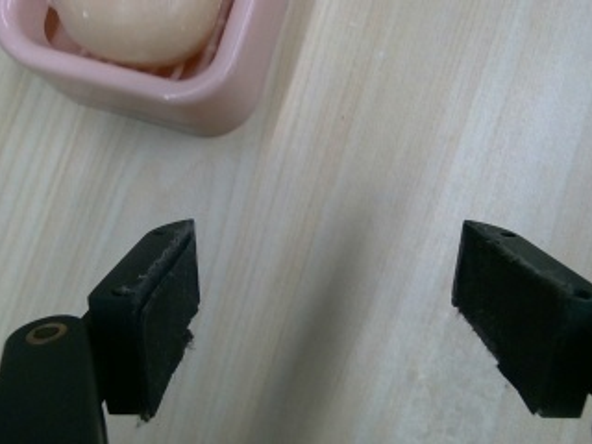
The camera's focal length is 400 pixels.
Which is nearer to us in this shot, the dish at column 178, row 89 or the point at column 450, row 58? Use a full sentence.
Between the point at column 450, row 58 and the dish at column 178, row 89, the nearer to the camera turns out to be the dish at column 178, row 89.
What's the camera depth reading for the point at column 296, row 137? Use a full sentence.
From where the picture was taken, the point at column 296, row 137 is about 153 mm away.
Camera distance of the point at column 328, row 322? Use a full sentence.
The distance from the camera to the point at column 328, row 322 is 149 mm.
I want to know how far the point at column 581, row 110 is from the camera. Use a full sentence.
Relative to the camera, the point at column 581, row 110 sits at a depth of 149 mm.
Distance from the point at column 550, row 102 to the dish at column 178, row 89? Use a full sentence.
The 3D distance between the dish at column 178, row 89 and the point at column 550, row 102 comes to 133 mm.
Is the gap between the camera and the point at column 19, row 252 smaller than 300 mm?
Yes.
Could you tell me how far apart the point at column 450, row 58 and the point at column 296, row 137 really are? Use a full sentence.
A straight line from the point at column 450, row 58 to the point at column 296, row 137 would be 65 mm long.
